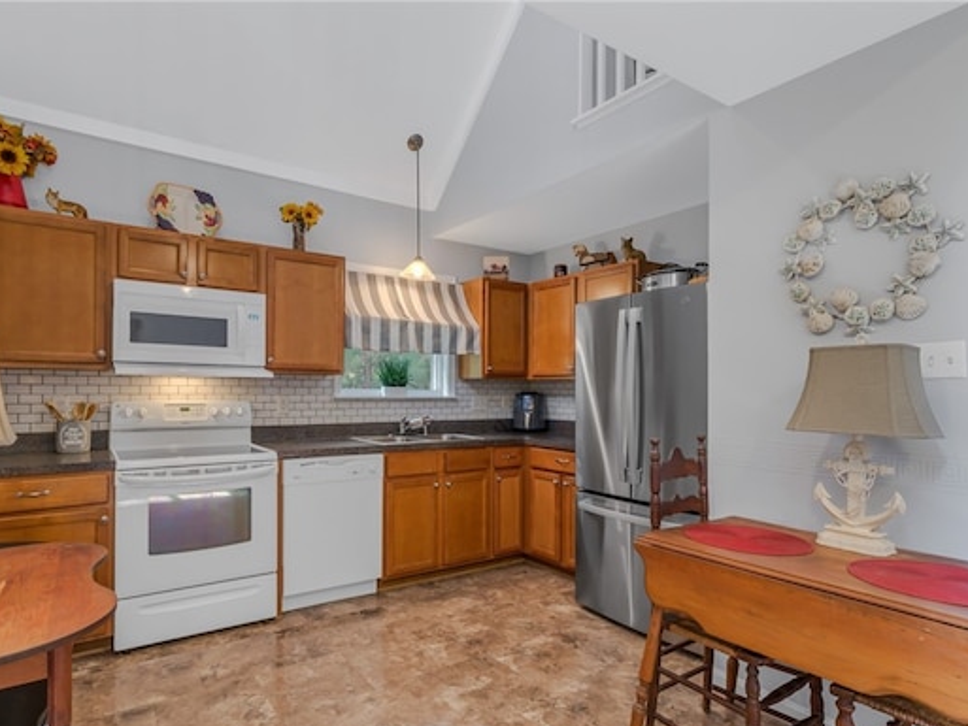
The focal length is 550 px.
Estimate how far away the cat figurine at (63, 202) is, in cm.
304.9
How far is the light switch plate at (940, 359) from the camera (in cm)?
184.6
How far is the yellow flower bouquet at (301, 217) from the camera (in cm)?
376.4
